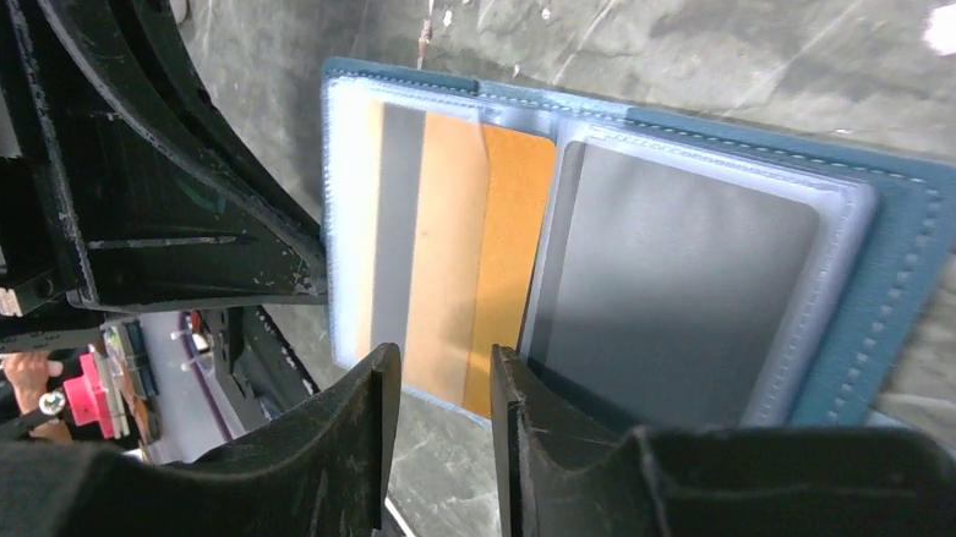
Operator: If the wrist camera were rolled a full turn about its viewing axis before the shot, which side of the grey credit card at (x=684, y=281) would the orange-and-grey striped card at (x=452, y=257) appear on, right or left?
Robot: Left.
Operator: After turning this image a quarter turn clockwise, is the orange-and-grey striped card at (x=452, y=257) above or below the grey credit card at (x=684, y=281)?
Robot: Above.
